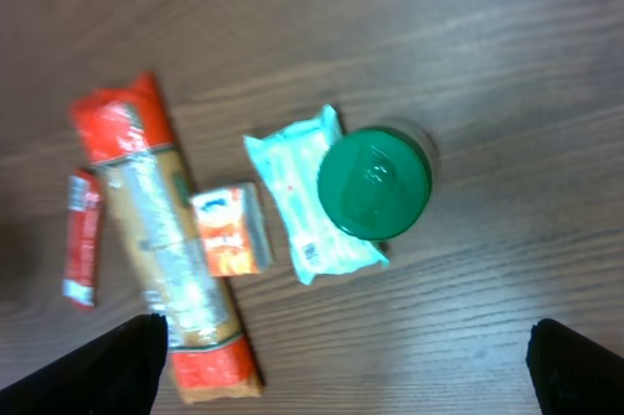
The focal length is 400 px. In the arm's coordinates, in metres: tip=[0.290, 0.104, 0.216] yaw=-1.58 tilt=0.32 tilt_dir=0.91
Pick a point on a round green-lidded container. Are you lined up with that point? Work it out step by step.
Round green-lidded container: at (375, 169)
Where the gripper would land: (413, 196)
Offset right in the image ≈ -0.022 m
Offset up in the image ≈ 0.014 m
Image right, in the arm's axes = (cos(yaw), sin(yaw)) = (cos(-1.58), sin(-1.58)) = (-0.009, -1.000)
Image up, in the arm's axes = (-sin(yaw), cos(yaw)) = (1.000, -0.009)
Move = offset right × image right + offset up × image up = -0.022 × (-0.009, -1.000) + 0.014 × (1.000, -0.009) = (0.014, 0.022) m
Target = tip + move = (0.290, 0.104) + (0.014, 0.022) = (0.304, 0.126) m
Length of the move = √(0.014² + 0.022²) = 0.026 m
Lined up (within 0.02 m)? 0.026 ≥ 0.02, so no
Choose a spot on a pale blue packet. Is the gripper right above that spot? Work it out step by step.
Pale blue packet: at (329, 253)
Where the gripper would land: (413, 196)
Offset right in the image ≈ -0.071 m
Offset up in the image ≈ -0.069 m
Image right, in the arm's axes = (cos(yaw), sin(yaw)) = (cos(-1.58), sin(-1.58)) = (-0.009, -1.000)
Image up, in the arm's axes = (-sin(yaw), cos(yaw)) = (1.000, -0.009)
Move = offset right × image right + offset up × image up = -0.071 × (-0.009, -1.000) + (-0.069) × (1.000, -0.009) = (-0.068, 0.072) m
Target = tip + move = (0.290, 0.104) + (-0.068, 0.072) = (0.222, 0.176) m
Length of the move = √((-0.068)² + 0.072²) = 0.099 m
Lined up (within 0.02 m)? 0.099 ≥ 0.02, so no
